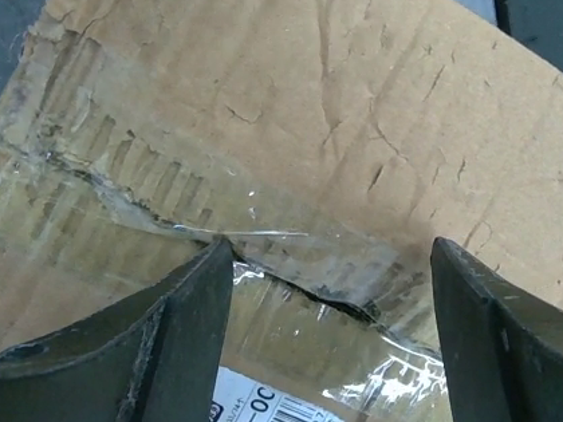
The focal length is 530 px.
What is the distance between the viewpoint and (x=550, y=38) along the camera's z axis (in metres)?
0.32

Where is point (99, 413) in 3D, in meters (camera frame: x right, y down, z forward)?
(-0.024, 0.027, 0.074)

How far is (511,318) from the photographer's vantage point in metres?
0.09

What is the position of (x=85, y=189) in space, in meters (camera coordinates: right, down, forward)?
(-0.053, -0.006, 0.149)

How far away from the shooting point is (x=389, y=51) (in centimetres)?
15.3

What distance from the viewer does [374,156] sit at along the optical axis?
0.517 ft

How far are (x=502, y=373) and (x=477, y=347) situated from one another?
0.01 metres

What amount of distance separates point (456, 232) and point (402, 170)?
2.8cm

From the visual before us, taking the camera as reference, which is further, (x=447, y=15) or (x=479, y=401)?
(x=447, y=15)

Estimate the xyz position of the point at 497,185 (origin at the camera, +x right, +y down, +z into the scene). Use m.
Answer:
(0.071, -0.008, 0.165)

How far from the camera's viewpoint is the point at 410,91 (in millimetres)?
156

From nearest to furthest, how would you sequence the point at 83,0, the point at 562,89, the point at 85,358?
the point at 85,358, the point at 83,0, the point at 562,89

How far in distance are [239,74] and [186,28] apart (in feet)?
0.06

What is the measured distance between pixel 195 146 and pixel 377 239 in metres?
0.06

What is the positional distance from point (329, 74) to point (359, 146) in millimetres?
23

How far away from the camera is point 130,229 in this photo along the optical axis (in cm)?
15.3

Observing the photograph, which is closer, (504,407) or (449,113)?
(504,407)

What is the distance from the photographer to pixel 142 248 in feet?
0.51

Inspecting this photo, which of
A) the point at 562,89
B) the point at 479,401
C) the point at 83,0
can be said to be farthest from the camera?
the point at 562,89

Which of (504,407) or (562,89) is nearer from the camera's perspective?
(504,407)

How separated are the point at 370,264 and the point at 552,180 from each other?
0.224ft

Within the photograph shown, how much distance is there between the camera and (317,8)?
0.485 feet

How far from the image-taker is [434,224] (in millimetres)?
164
